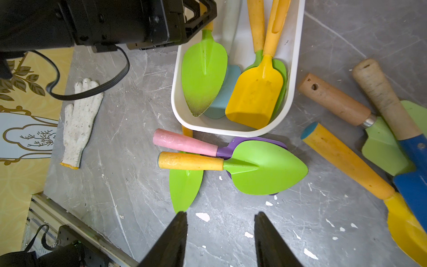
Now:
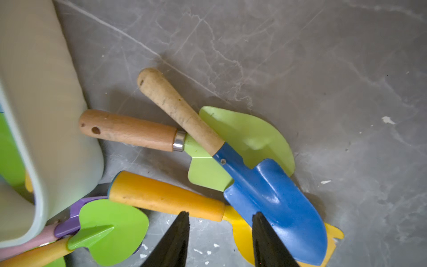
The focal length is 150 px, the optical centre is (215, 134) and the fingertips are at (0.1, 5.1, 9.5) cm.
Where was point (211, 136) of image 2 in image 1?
[412, 122]
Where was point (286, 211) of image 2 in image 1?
out of view
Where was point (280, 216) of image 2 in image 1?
out of view
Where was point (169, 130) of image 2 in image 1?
[367, 107]
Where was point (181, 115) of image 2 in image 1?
[391, 98]
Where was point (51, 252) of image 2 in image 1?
[213, 162]
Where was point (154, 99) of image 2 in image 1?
[370, 80]
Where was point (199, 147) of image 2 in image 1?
[385, 130]
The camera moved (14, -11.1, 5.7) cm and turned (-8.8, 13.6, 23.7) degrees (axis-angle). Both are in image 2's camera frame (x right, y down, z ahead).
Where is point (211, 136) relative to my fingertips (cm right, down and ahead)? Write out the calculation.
In image 1: (412, 122)
Lens distortion: small
With the camera's turn undone = (412, 122) rotated by (8.8, -13.6, -23.7) degrees = (324, 45)
Disparity in x = 324 - 211 = 113 px
Pixels from centre = 324 - 215 = 109 px
Depth = (focal length × move right - pixels from centre × move ahead) / disparity = (150 × 14 - 109 × 5.7) / 113 = (2100 - 621.3) / 113 = 1478.7 / 113 = 13.1 cm
Right of the camera = (x - centre x) × depth / focal length = (211 - 215) × 13.1 / 150 = -0.3 cm
Down from the camera = (y - centre y) × depth / focal length = (136 - 134) × 13.1 / 150 = 0.2 cm
Offset = (right, down, depth) - fingertips = (-0.3, 0.2, 13.1) - (0.1, 5.1, 9.5) = (-0.4, -4.9, 3.6) cm
If I closed now, would that point be between the fingertips? no
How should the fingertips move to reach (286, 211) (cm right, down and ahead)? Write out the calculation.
In image 1: out of view, so can't triangulate
Depth by eye ≈ 12.5 cm
Right of the camera ≈ 5.9 cm
Down from the camera ≈ 6.0 cm
Offset = (right, down, depth) - fingertips = (5.9, 6.0, 12.5) - (0.1, 5.1, 9.5) = (5.8, 0.9, 3.0) cm
If I closed now, would that point be between the fingertips? no
